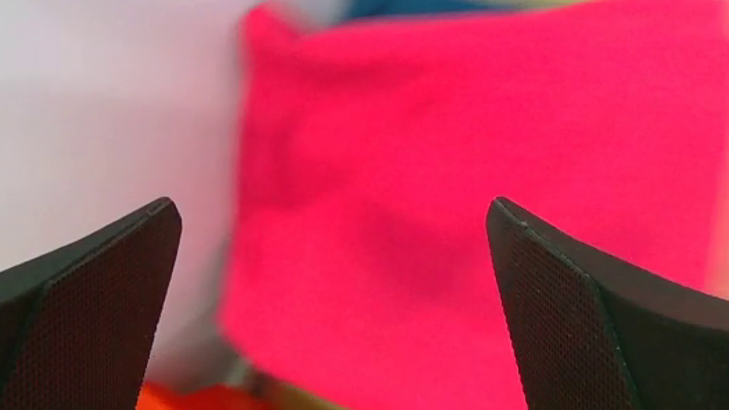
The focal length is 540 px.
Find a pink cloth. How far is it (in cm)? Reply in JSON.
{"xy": [585, 114], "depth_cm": 22.3}
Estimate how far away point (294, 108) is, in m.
0.266
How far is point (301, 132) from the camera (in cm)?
26.8
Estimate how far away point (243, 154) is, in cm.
28.8
